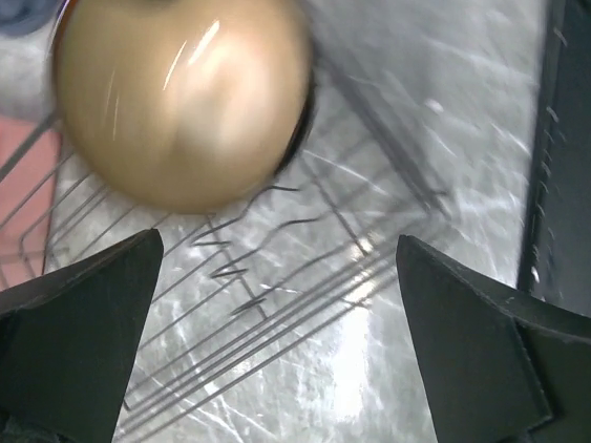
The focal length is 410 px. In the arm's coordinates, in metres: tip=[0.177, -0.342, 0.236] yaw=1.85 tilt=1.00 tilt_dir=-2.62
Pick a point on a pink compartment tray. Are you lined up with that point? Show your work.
Pink compartment tray: pixel (9, 244)
Spot straight below the gripper: (377, 232)
Offset right in the image ≈ -0.386 m
Offset up in the image ≈ -0.018 m
Image right, in the arm's axes = (cos(yaw), sin(yaw)) = (cos(1.85), sin(1.85)) = (-0.276, 0.961)
Image up, in the arm's axes = (-sin(yaw), cos(yaw)) = (-0.961, -0.276)
Move = offset right · image right + offset up · image up = -0.386 · (-0.276, 0.961) + (-0.018) · (-0.961, -0.276) = (0.124, -0.366) m
Target = tip + move = (0.177, -0.342) + (0.124, -0.366) = (0.301, -0.708) m
Length of the move = √(0.124² + (-0.366)²) = 0.386 m
Lined up (within 0.02 m)? 0.386 ≥ 0.02, so no
